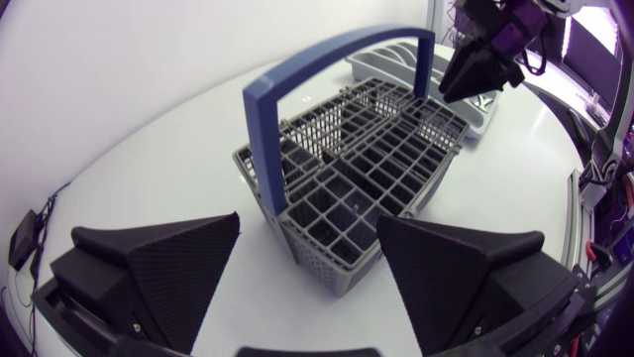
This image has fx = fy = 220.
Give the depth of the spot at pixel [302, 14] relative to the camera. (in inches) 25.1 inches.
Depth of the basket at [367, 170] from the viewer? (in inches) 7.5 inches.
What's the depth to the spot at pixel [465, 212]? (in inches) 10.2 inches.
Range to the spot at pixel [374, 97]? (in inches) 10.1 inches.
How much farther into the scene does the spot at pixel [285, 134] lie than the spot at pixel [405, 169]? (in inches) 1.4 inches.
